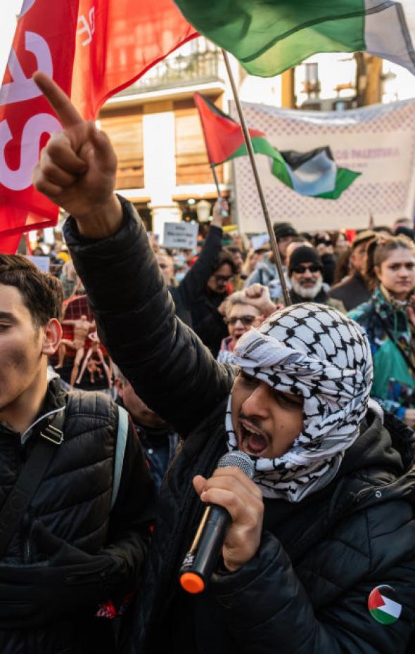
Does the microphone located at (211,534) fit in 0.08 feet of space side to side? Return a boolean. Answer: False
Along the viewing direction, how far away is the microphone located at (211,534)? Answer: 4.9 feet
